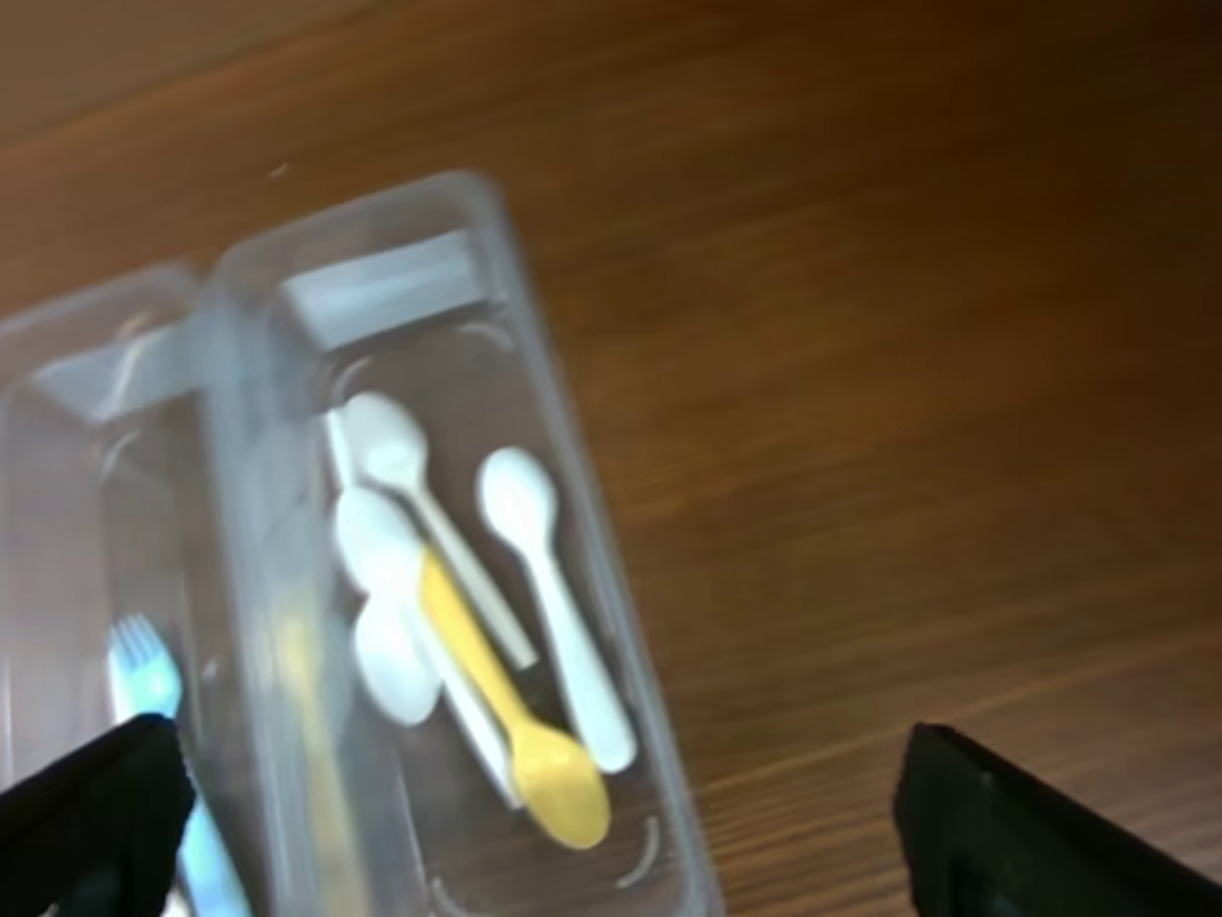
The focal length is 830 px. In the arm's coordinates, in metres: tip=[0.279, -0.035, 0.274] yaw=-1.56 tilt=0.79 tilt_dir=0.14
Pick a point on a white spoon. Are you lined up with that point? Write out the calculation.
White spoon: at (515, 485)
Going straight down, the gripper lands at: (622, 760)
Offset right in the picture ≈ -0.049 m
Offset up in the picture ≈ 0.124 m
Picture right, in the arm's axes = (cos(yaw), sin(yaw)) = (cos(-1.56), sin(-1.56)) = (0.011, -1.000)
Picture up, in the arm's axes = (-sin(yaw), cos(yaw)) = (1.000, 0.011)
Move = offset right × picture right + offset up × picture up = -0.049 × (0.011, -1.000) + 0.124 × (1.000, 0.011) = (0.123, 0.050) m
New position = tip + move = (0.279, -0.035) + (0.123, 0.050) = (0.402, 0.015) m
Distance to move = √(0.123² + 0.050²) = 0.133 m
Lined up (within 0.02 m)? 0.133 ≥ 0.02, so no
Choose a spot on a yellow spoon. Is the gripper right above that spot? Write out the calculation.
Yellow spoon: at (556, 775)
Going straight down, the gripper lands at: (622, 760)
Offset right in the picture ≈ -0.028 m
Offset up in the picture ≈ -0.007 m
Picture right, in the arm's axes = (cos(yaw), sin(yaw)) = (cos(-1.56), sin(-1.56)) = (0.011, -1.000)
Picture up, in the arm's axes = (-sin(yaw), cos(yaw)) = (1.000, 0.011)
Move = offset right × picture right + offset up × picture up = -0.028 × (0.011, -1.000) + (-0.007) × (1.000, 0.011) = (-0.007, 0.028) m
New position = tip + move = (0.279, -0.035) + (-0.007, 0.028) = (0.272, -0.007) m
Distance to move = √((-0.007)² + 0.028²) = 0.029 m
Lined up (within 0.02 m)? 0.029 ≥ 0.02, so no
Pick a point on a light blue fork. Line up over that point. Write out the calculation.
Light blue fork: at (143, 673)
Going straight down, the gripper lands at: (622, 760)
Offset right in the picture ≈ -0.230 m
Offset up in the picture ≈ 0.035 m
Picture right, in the arm's axes = (cos(yaw), sin(yaw)) = (cos(-1.56), sin(-1.56)) = (0.011, -1.000)
Picture up, in the arm's axes = (-sin(yaw), cos(yaw)) = (1.000, 0.011)
Move = offset right × picture right + offset up × picture up = -0.230 × (0.011, -1.000) + 0.035 × (1.000, 0.011) = (0.032, 0.230) m
New position = tip + move = (0.279, -0.035) + (0.032, 0.230) = (0.311, 0.195) m
Distance to move = √(0.032² + 0.230²) = 0.232 m
Lined up to begin with (within 0.02 m)? 0.232 ≥ 0.02, so no
